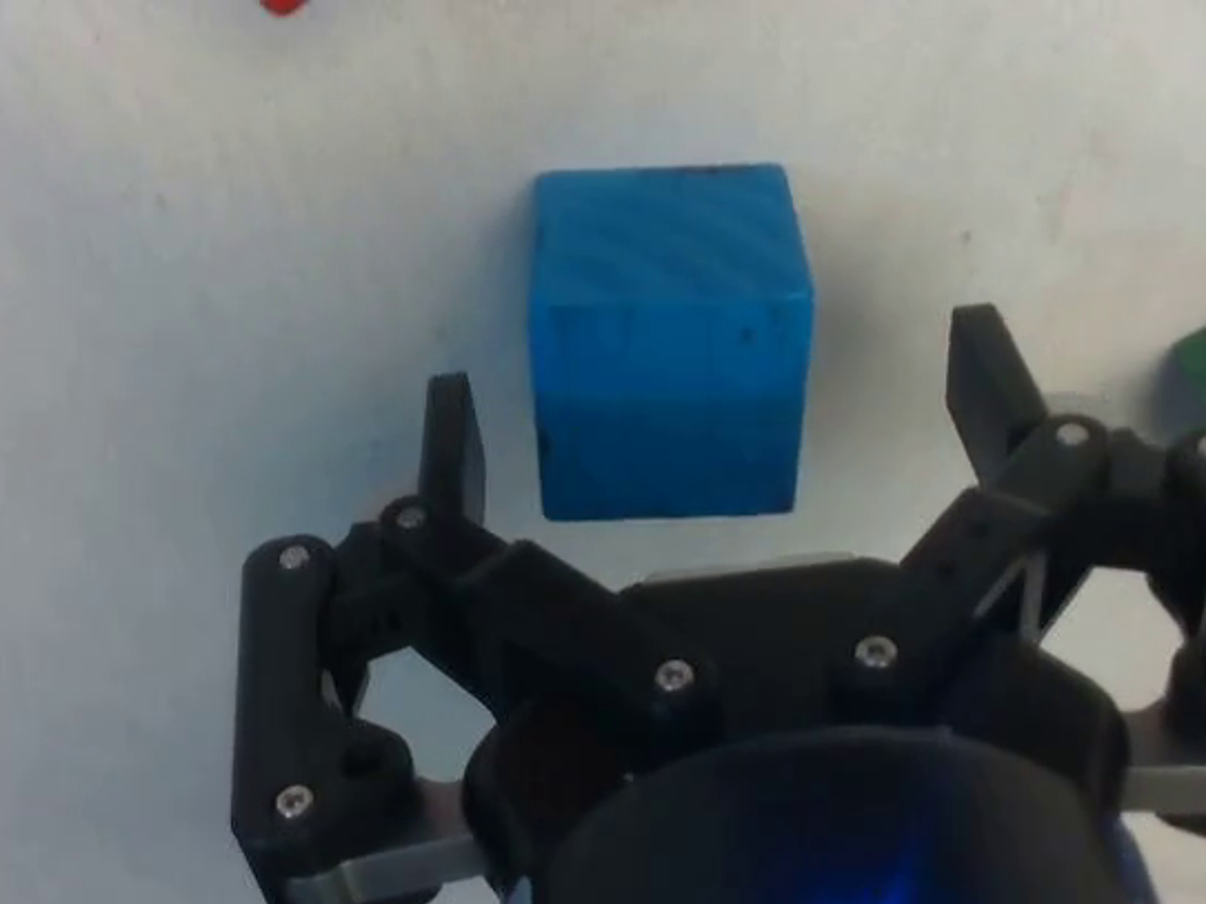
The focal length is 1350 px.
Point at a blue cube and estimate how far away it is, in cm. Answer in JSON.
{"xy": [669, 338], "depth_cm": 23.5}
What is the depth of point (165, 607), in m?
0.35
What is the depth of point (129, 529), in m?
0.34
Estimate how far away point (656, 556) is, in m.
0.34
